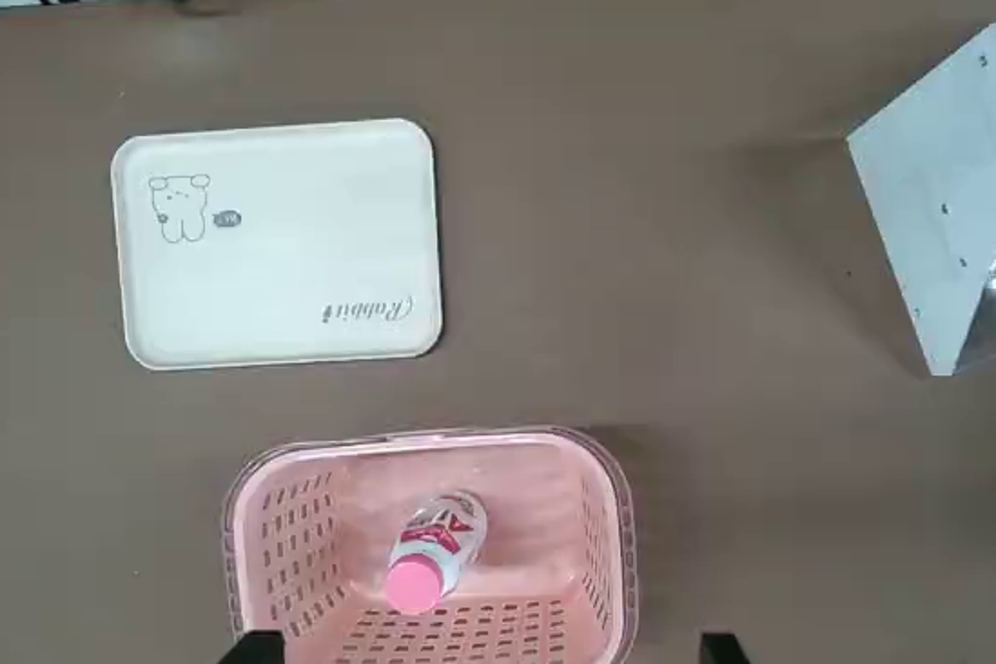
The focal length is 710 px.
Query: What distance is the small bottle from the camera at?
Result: 51.4 cm
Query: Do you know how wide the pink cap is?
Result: 3.8 cm
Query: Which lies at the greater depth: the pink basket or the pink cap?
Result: the pink basket
